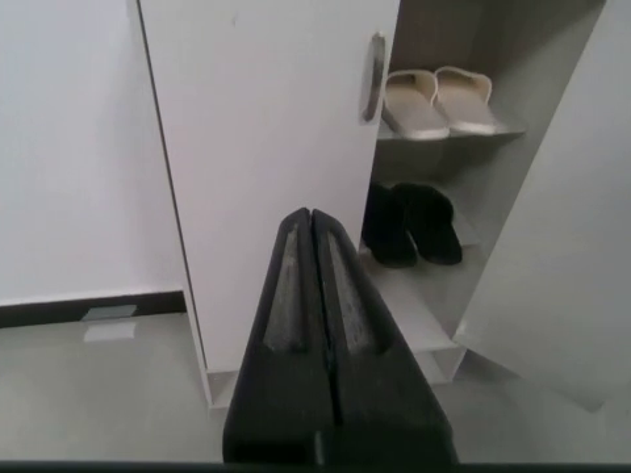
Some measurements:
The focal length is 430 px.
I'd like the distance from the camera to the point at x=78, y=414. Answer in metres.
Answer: ~0.694 meters
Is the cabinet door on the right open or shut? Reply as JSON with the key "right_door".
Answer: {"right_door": "open"}
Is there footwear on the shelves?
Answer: Yes, there is.
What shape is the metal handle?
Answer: Long, slim and slightly curved
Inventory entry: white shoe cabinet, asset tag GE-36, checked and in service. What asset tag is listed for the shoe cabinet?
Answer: GE-36
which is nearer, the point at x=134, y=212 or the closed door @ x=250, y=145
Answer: the closed door @ x=250, y=145
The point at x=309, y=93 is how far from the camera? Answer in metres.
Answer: ~0.392 meters
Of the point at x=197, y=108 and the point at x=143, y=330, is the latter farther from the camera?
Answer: yes
